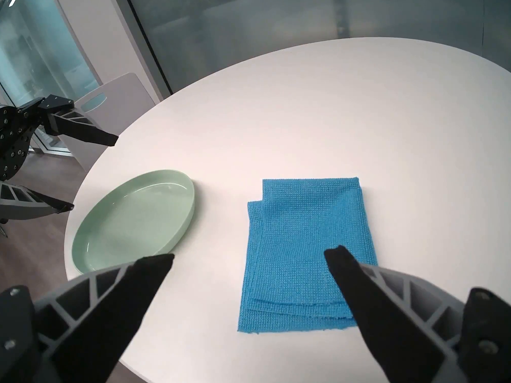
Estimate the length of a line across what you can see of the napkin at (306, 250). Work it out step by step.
Real size ~ 14.3 cm
Opposite edges: (305, 179), (308, 330)
Size in pixels = sqrt((308 - 305)**2 + (330 - 179)**2) = 151 px
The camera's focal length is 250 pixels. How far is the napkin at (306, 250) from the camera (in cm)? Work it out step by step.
Depth = focal length * real size / size in pixels = 250 * 14.3 / 151 = 23.7 cm
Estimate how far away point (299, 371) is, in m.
0.166
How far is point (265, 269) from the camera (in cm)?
23.0
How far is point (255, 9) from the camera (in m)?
0.849
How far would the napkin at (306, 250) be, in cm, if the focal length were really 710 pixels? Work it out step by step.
Depth = focal length * real size / size in pixels = 710 * 14.3 / 151 = 67.2 cm
